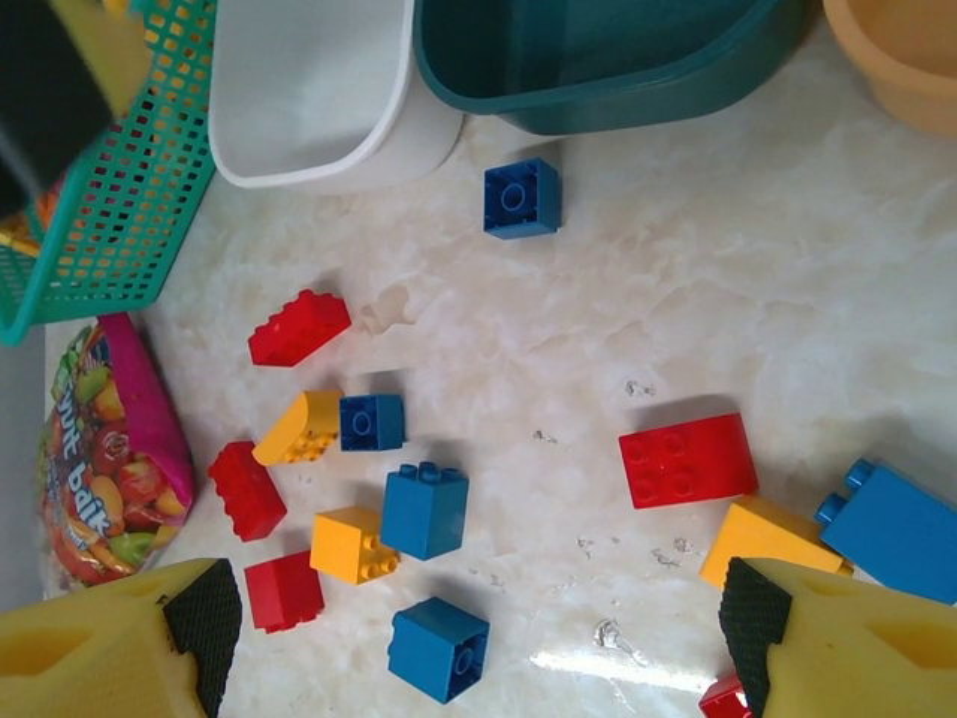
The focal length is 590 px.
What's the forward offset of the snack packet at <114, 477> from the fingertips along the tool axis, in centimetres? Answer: 29.2 cm
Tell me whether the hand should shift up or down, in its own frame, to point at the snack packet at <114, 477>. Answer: down
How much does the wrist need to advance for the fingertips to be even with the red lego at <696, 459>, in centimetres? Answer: 12.6 cm
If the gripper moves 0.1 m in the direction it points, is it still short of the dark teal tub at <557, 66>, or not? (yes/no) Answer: yes
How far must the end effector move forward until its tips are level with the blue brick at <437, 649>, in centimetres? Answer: 12.9 cm
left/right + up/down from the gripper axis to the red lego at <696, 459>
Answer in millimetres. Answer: right 87 mm and down 64 mm
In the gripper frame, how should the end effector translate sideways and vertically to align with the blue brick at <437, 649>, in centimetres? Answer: left 2.0 cm and down 17.8 cm
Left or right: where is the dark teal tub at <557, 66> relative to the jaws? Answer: right
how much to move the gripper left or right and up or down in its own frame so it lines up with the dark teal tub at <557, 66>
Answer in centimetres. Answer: right 4.0 cm and up 8.0 cm
